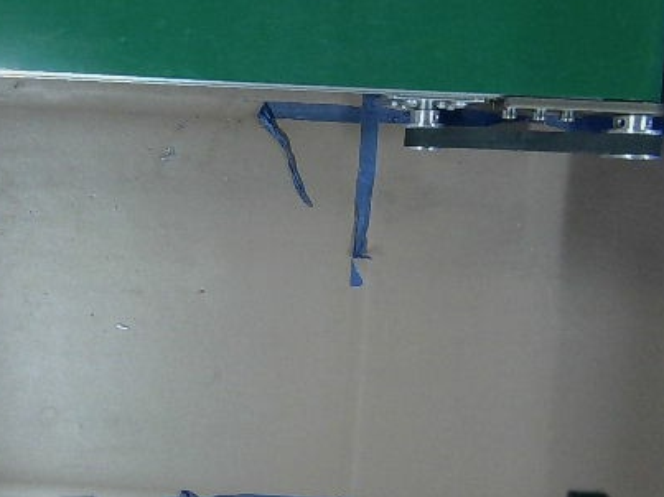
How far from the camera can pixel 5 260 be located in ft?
1.47

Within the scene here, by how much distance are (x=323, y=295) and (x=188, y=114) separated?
0.440 ft

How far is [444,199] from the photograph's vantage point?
0.46 metres

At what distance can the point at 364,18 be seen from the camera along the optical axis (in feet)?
1.23

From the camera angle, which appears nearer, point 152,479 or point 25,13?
point 25,13

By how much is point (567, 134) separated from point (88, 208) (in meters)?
0.27

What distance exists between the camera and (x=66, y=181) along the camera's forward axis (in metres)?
0.44

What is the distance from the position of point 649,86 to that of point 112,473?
0.37m

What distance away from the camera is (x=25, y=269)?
0.45 m

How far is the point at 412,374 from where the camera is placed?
0.47 meters

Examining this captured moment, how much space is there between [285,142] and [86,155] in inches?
4.66

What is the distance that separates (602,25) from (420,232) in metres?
0.15

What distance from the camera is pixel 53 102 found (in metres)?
0.44

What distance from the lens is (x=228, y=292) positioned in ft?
1.50

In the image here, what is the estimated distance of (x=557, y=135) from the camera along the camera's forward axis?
0.39 m

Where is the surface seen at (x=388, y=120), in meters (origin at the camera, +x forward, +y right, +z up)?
(0.450, 0.032, 0.075)

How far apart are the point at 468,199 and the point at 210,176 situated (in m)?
0.15

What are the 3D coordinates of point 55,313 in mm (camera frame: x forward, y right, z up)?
(453, -167, -39)

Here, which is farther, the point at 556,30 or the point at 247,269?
the point at 247,269

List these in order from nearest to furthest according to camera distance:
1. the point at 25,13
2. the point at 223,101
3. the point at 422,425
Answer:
1. the point at 25,13
2. the point at 223,101
3. the point at 422,425

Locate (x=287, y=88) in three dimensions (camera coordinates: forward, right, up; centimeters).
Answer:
(38.2, -2.2, 8.0)

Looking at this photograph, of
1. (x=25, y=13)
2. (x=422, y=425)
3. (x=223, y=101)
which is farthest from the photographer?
(x=422, y=425)

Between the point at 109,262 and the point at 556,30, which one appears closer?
the point at 556,30
